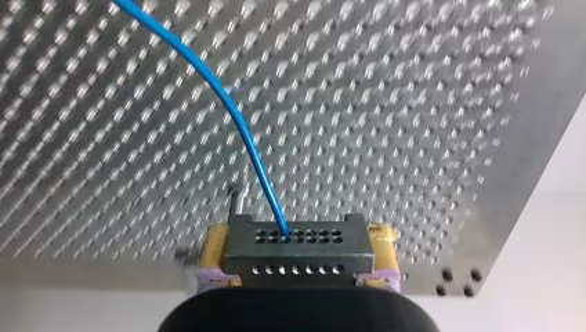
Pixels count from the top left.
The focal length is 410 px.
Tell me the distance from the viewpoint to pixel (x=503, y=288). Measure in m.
0.491

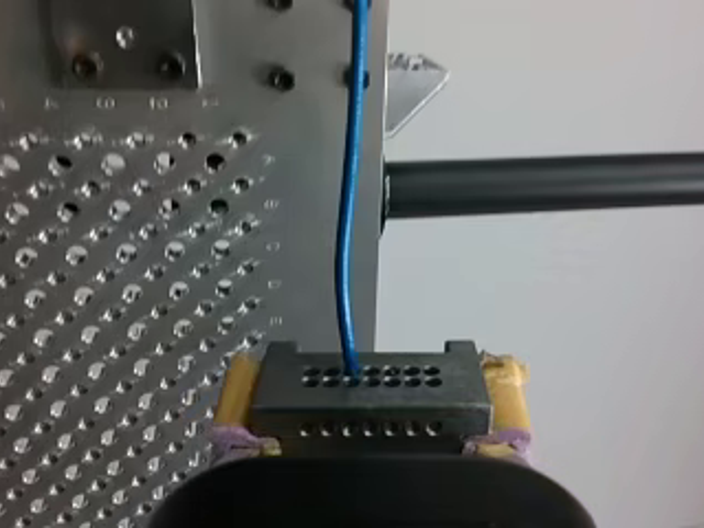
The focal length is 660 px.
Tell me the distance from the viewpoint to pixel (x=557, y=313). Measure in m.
0.384

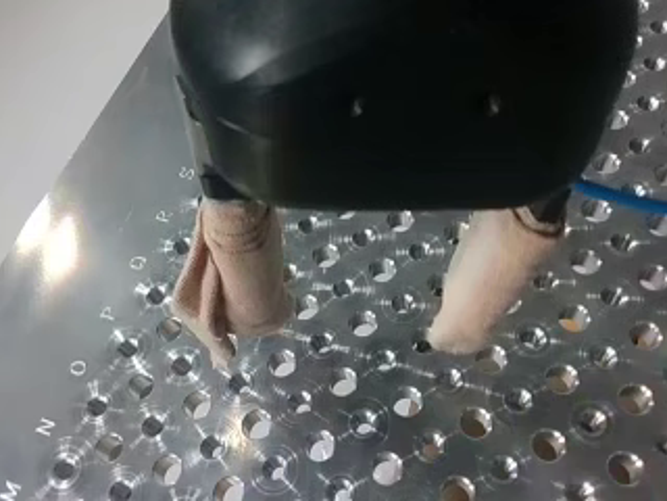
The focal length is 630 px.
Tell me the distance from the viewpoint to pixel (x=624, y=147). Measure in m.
0.220

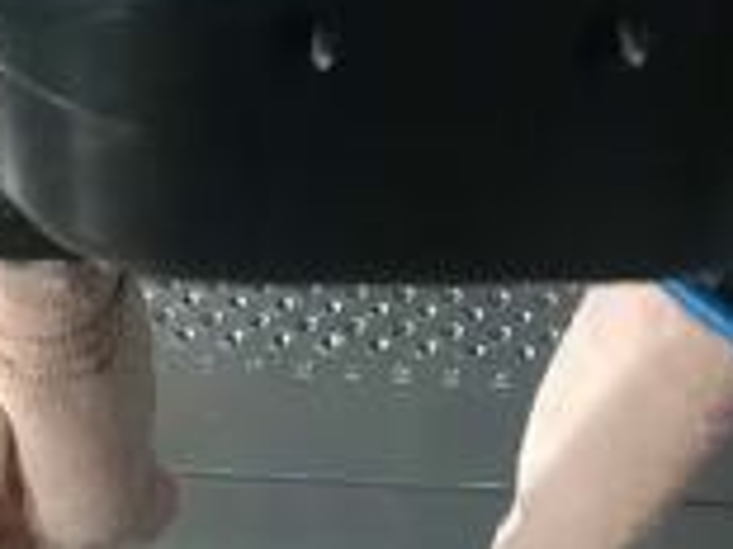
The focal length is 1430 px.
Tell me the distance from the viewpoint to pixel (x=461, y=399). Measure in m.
0.558

